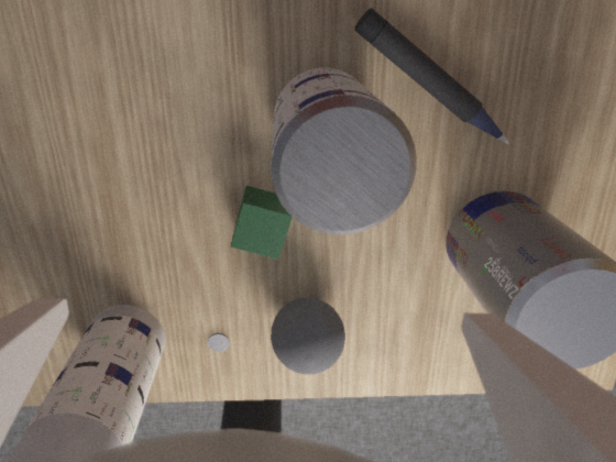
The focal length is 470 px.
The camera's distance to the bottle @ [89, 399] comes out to 28.7 cm.
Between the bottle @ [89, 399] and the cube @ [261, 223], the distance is 15.2 cm.
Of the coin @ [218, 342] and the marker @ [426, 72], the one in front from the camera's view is the marker.
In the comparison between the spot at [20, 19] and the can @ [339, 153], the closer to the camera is the can @ [339, 153].
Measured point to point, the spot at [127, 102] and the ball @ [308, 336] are 20.4 cm apart.
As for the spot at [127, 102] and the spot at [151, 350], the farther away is the spot at [151, 350].
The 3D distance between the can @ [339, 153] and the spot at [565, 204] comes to 23.3 cm.
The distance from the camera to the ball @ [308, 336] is 33.6 cm.
